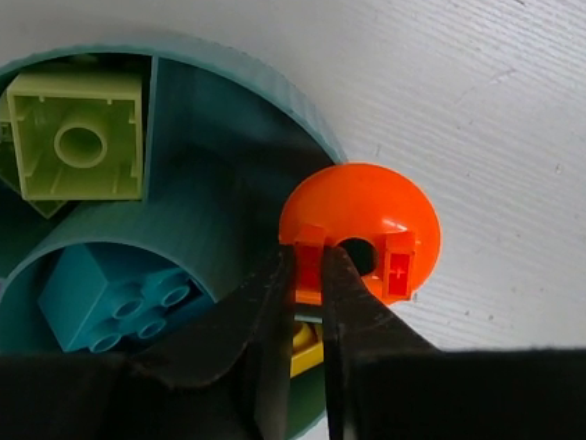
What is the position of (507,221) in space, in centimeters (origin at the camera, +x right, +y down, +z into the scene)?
(10.7, 0.1, 26.4)

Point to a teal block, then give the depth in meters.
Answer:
(124, 301), 0.147 meters

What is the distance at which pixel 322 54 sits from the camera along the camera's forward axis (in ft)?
0.768

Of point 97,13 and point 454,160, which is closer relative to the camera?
point 97,13

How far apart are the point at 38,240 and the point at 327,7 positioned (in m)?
0.145

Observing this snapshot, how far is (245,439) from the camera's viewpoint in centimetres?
7.1

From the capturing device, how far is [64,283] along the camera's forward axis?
15.4cm

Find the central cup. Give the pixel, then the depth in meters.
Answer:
(179, 225), 0.155 meters

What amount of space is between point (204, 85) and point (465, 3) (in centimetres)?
11.7

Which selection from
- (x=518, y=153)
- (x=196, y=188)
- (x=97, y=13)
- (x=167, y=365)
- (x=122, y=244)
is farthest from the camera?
(x=518, y=153)

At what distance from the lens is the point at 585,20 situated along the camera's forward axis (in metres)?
0.228

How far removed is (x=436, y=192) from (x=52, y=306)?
174mm

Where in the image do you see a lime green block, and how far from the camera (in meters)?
(81,142), 0.153 meters

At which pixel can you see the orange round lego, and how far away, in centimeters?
(352, 204), 15.2 centimeters

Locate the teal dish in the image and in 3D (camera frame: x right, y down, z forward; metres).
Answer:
(227, 68), at (-0.018, -0.042, 0.149)

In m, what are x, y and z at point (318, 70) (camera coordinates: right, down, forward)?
(0.011, -0.066, 0.236)

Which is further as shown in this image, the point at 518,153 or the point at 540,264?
the point at 540,264

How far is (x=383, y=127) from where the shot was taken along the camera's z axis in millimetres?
246

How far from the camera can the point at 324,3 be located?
0.226 metres

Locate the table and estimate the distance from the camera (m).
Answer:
[546, 24], 0.229 m

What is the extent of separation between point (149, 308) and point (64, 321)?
2.4cm

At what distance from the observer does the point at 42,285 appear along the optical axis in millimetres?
160

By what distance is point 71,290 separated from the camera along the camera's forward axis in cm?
15.3
